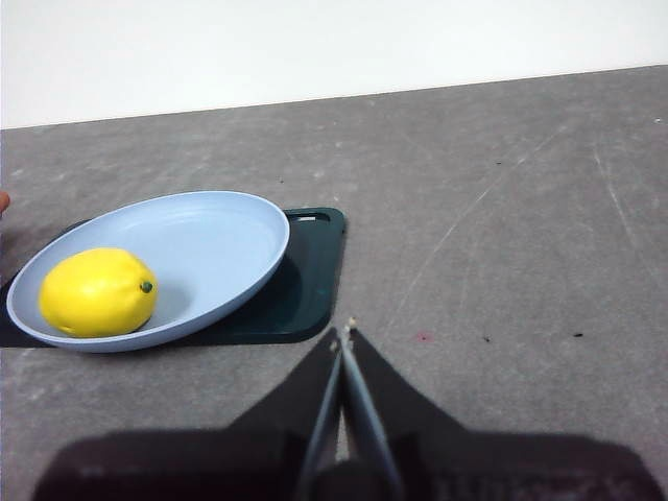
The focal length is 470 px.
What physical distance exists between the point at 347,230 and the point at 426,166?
0.139m

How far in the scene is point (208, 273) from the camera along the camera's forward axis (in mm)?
363

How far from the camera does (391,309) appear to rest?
0.318m

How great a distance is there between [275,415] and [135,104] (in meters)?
0.792

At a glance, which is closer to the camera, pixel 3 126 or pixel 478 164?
pixel 478 164

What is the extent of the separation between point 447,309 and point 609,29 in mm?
578

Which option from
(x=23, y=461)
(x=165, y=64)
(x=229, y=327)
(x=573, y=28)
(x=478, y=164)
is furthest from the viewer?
(x=165, y=64)

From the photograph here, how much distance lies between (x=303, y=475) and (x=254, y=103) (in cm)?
73.7

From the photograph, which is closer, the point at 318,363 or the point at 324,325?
the point at 318,363

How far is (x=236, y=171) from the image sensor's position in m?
0.539

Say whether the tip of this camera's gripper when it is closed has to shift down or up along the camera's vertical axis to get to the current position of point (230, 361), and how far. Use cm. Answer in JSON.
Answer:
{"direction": "down", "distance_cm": 4.1}

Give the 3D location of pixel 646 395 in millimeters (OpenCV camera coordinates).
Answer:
(156, 75, 242)

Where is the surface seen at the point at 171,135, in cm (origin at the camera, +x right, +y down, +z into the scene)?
(-24.2, -16.2, 66.9)

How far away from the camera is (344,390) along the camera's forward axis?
0.376 feet

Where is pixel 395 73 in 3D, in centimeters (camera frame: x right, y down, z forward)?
(7.9, -26.5, 71.2)

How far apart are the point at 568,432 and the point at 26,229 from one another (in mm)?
507

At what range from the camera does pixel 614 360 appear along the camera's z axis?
10.31 inches

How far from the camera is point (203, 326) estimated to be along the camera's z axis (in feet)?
0.967

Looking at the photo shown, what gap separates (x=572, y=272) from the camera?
32.7cm

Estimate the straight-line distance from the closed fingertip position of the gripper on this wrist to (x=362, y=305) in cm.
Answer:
20.2

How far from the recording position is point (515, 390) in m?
0.253

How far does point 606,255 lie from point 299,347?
227 mm

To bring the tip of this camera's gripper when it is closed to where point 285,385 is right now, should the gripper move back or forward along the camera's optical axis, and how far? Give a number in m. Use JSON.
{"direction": "back", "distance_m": 0.029}

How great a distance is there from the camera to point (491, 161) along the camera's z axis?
48.7cm

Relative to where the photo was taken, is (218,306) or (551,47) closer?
(218,306)

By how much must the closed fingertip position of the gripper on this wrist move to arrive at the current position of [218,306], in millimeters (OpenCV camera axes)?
(-76, 5, 162)

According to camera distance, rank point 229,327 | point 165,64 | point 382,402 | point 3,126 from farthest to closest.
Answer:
point 3,126, point 165,64, point 229,327, point 382,402
